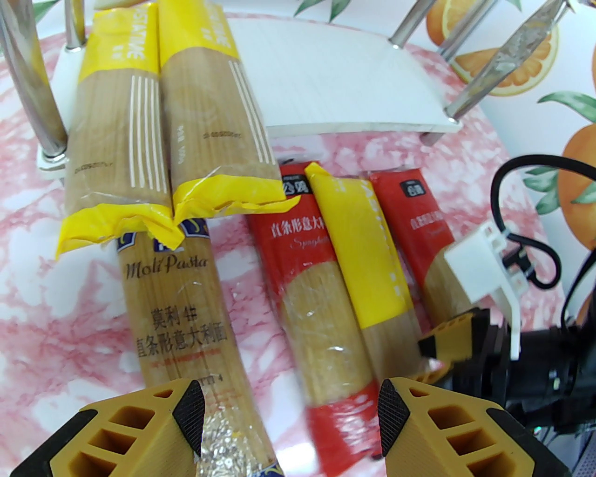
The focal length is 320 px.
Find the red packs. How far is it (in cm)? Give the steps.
Pixel: (298, 280)
Edge pixels: (282, 328), (352, 309)
Span in pixels = √((352 - 282)² + (328 - 309)²) = 73 px
Real span ≈ 5.9 cm
Distance = focal length × real span / span in pixels = 320 × 5.9 / 73 = 25.9 cm
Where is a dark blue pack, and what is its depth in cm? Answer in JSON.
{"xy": [186, 316], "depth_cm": 21.2}
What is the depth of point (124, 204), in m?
0.156
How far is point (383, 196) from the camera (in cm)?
32.0
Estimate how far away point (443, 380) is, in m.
0.162
